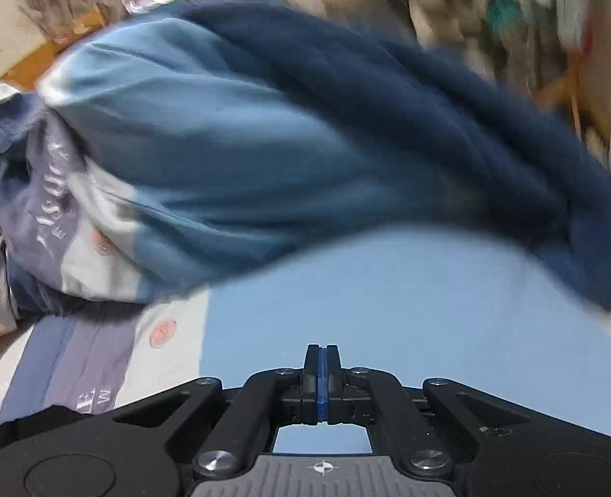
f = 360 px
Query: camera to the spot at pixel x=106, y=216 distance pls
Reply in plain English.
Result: The spot at pixel x=106, y=216 lies at roughly 33.1 cm from the camera.
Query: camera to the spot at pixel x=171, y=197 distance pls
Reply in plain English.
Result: The spot at pixel x=171, y=197 lies at roughly 33.6 cm from the camera.
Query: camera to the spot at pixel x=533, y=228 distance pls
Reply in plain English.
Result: The spot at pixel x=533, y=228 lies at roughly 31.0 cm from the camera.
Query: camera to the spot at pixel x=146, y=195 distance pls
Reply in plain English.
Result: The spot at pixel x=146, y=195 lies at roughly 33.5 cm from the camera.
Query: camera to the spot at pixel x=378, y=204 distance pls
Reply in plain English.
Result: The spot at pixel x=378, y=204 lies at roughly 35.1 cm from the camera.
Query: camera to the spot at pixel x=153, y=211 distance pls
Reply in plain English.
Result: The spot at pixel x=153, y=211 lies at roughly 32.7 cm from the camera.
